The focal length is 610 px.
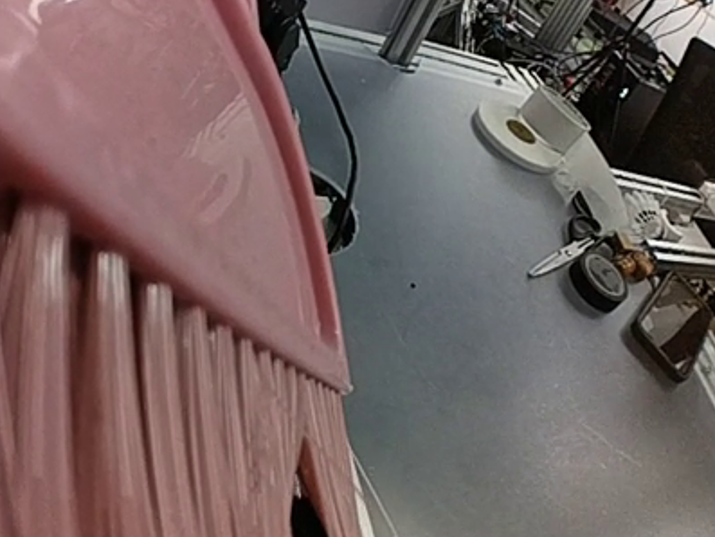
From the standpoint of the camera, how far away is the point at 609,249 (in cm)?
63.5

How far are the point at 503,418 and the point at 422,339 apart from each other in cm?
8.3

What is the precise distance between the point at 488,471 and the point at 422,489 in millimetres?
57

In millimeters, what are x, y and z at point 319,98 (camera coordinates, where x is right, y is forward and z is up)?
(-36, 590, 168)

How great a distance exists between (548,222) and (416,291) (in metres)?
0.227

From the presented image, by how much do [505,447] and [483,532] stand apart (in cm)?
7.0

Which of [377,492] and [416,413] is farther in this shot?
[416,413]

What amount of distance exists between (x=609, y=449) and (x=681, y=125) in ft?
2.974

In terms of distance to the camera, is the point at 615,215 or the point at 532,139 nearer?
the point at 615,215

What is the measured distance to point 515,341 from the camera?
48.6 cm

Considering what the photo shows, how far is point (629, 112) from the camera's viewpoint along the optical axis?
2.508 metres

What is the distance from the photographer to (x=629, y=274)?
62.2cm

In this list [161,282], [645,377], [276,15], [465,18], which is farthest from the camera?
[465,18]

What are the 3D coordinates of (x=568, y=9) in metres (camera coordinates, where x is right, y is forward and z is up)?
(1.118, 2.845, 1.289)

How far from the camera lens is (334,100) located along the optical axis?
0.599 meters

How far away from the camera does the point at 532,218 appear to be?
2.027 ft

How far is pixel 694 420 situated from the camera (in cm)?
52.6

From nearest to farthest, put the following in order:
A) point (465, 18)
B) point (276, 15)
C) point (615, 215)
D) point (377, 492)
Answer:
point (377, 492) < point (276, 15) < point (615, 215) < point (465, 18)

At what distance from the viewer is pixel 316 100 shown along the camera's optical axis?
585 mm

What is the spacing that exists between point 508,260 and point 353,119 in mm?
202

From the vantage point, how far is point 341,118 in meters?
0.580

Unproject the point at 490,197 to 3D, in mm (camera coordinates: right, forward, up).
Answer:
(135, 607, 70)

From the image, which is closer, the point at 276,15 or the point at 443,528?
the point at 443,528
